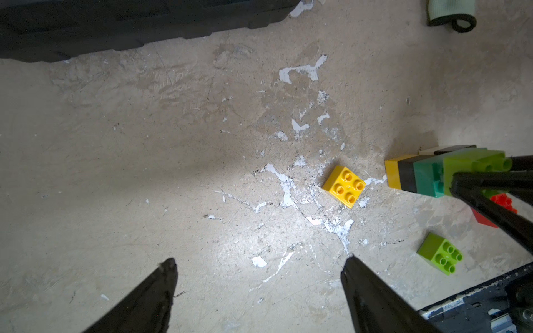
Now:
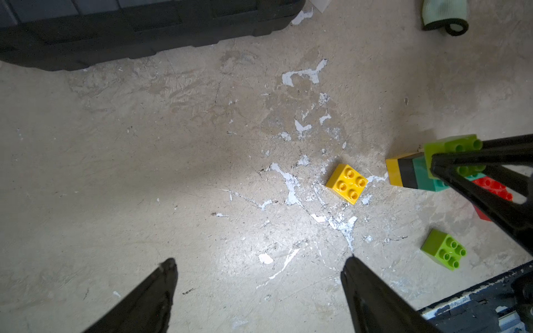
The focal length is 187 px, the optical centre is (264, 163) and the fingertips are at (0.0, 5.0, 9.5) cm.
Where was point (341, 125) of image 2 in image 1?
[339, 125]
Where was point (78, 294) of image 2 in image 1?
[64, 297]
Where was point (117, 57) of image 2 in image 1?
[101, 48]
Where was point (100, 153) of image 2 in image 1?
[85, 151]
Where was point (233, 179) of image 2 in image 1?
[226, 180]
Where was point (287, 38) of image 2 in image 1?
[285, 31]
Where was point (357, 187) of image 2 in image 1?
[355, 190]
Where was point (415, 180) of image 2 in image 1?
[415, 184]
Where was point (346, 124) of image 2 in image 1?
[345, 124]
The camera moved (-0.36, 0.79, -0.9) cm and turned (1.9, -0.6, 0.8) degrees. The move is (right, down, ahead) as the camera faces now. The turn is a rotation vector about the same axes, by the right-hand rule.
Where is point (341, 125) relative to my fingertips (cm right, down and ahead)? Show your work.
In image 1: (339, 125)
Lens distortion: small
Without the rotation = (339, 125) rotated by (-1.9, 0.6, -0.8) degrees = (340, 130)
Shift in y = 130 - 125 = 5 px, too small to triangulate
Estimated depth ≈ 23.0 cm
Right of the camera ≈ 9.4 cm
Down from the camera ≈ -4.4 cm
From the fingertips = (right, down, depth) - fingertips = (9.4, -4.4, 23.0) - (0.0, 5.0, 9.5) = (9.4, -9.4, 13.5) cm
Between the fingers? no
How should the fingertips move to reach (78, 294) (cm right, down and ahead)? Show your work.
In image 1: (64, 297)
Lens distortion: small
Without the rotation = (64, 297) rotated by (-1.9, 0.6, -0.8) degrees = (65, 308)
Shift in y = 308 - 294 = 14 px
Pixels from centre = 308 - 163 = 145 px
Depth = (focal length * move down - pixels from centre * move ahead) / shift = (187 * 0.79 - 145 * (-0.9)) / 14 = (147.73 - (-130.5)) / 14 = 278.23 / 14 = 19.9 cm
Right of the camera ≈ -19.8 cm
Down from the camera ≈ 13.0 cm
From the fingertips = (right, down, depth) - fingertips = (-19.8, 13.0, 19.9) - (0.0, 5.0, 9.5) = (-19.8, 8.0, 10.4) cm
Between the fingers? no
